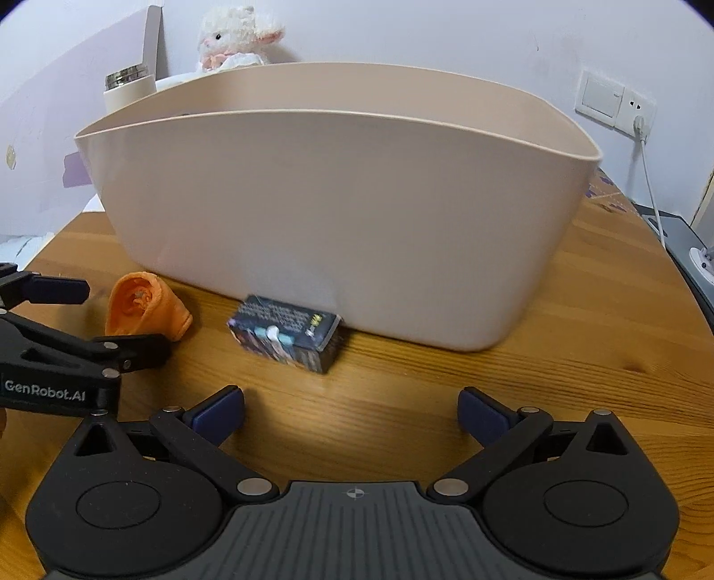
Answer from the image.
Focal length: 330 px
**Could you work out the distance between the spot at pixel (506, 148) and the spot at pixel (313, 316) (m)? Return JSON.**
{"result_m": 0.114}

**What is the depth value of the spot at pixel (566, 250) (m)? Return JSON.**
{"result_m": 0.249}

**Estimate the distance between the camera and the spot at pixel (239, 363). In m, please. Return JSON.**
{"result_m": 0.169}

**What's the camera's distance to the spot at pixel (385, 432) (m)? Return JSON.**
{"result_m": 0.146}

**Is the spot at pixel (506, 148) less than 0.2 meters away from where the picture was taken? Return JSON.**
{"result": true}

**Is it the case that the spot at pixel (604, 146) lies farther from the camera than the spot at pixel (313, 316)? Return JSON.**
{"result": true}

